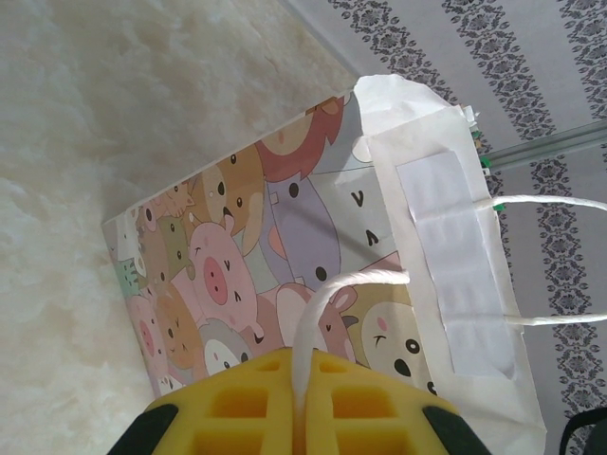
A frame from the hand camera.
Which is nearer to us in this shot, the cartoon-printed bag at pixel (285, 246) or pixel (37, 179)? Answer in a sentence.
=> Between the cartoon-printed bag at pixel (285, 246) and pixel (37, 179), the one more in the foreground is the cartoon-printed bag at pixel (285, 246).
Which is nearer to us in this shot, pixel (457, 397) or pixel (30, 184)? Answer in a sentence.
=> Between pixel (457, 397) and pixel (30, 184), the one more in the foreground is pixel (457, 397).
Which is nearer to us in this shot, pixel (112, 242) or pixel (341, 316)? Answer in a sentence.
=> Between pixel (112, 242) and pixel (341, 316), the one more in the foreground is pixel (341, 316).
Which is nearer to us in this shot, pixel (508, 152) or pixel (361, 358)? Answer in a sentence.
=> Between pixel (508, 152) and pixel (361, 358), the one more in the foreground is pixel (361, 358).
